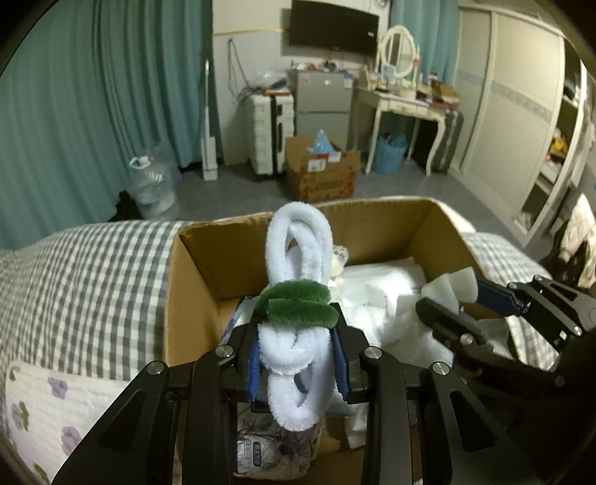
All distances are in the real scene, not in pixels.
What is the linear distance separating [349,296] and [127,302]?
0.748 feet

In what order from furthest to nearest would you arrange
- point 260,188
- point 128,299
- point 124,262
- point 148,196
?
point 260,188
point 148,196
point 124,262
point 128,299

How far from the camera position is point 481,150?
4.869ft

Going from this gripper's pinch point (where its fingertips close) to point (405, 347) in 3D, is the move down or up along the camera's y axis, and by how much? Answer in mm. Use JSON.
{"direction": "down", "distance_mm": 26}

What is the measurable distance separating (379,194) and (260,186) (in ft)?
2.802

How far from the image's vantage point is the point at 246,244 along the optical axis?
0.164m

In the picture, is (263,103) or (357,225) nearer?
(357,225)

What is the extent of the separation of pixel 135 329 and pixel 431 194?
6.609ft

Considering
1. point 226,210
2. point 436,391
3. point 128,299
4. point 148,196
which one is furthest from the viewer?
point 226,210

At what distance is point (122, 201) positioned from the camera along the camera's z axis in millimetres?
1388

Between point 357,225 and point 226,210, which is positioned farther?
point 226,210

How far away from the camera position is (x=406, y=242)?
0.692 ft

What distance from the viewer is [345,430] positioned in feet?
0.469

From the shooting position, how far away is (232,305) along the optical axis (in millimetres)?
213

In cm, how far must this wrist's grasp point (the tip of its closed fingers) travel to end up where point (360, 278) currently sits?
7.9

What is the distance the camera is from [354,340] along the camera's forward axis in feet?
0.277

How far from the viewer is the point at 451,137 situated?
1582 mm

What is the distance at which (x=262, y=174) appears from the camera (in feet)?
5.172

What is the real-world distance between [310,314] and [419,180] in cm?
212.2

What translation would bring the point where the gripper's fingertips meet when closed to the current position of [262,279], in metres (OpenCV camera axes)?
(-0.030, -0.010, 0.075)

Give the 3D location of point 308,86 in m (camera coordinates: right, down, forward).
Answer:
(0.082, -1.041, 1.185)

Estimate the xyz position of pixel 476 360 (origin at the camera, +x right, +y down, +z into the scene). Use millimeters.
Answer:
(85, 51, 75)

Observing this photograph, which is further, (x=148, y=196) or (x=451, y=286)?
(x=148, y=196)

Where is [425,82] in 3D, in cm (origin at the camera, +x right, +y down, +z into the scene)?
(120.7, -156.9, 144.7)

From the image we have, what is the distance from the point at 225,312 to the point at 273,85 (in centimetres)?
144.7

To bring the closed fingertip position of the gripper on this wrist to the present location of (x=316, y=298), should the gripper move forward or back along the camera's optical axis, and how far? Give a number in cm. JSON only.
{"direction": "back", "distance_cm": 3.6}

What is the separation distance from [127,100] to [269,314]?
2.042m
